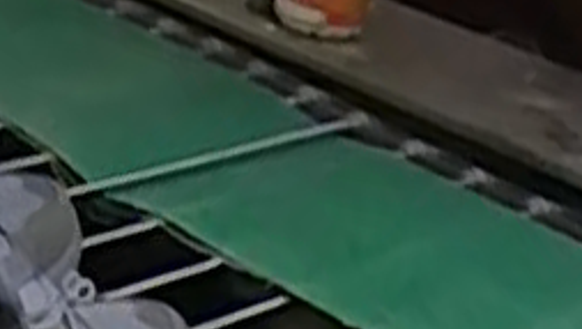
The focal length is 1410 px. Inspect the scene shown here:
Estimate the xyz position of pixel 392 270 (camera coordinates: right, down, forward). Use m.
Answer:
(0.079, 0.082, 1.106)

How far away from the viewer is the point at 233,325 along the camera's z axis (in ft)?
3.306

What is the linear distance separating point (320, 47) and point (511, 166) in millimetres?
256

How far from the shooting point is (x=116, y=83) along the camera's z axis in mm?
1474

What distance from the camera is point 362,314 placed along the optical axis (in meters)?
1.017

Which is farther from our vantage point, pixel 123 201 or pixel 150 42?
pixel 150 42

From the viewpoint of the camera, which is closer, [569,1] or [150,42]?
[150,42]

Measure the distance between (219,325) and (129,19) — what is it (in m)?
0.617

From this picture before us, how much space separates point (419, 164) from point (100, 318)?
0.571m

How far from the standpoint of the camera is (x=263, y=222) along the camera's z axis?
116.8 cm

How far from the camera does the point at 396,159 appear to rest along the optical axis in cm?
132.4

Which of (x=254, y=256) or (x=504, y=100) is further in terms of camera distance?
(x=504, y=100)

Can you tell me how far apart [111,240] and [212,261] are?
0.079 m

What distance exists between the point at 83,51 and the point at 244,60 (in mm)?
183

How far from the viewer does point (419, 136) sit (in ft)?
4.519

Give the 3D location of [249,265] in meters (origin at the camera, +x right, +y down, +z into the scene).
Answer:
(-0.031, 0.076, 1.073)

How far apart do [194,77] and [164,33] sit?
0.317 feet

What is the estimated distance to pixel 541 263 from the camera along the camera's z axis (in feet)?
3.756

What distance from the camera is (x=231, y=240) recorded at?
1.142 meters

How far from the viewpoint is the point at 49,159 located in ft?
3.873

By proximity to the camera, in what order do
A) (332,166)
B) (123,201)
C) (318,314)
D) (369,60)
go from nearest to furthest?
(318,314) → (123,201) → (332,166) → (369,60)

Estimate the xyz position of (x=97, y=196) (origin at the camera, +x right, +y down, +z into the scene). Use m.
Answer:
(-0.156, 0.026, 1.144)

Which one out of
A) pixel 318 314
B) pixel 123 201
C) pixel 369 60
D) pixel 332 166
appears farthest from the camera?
pixel 369 60
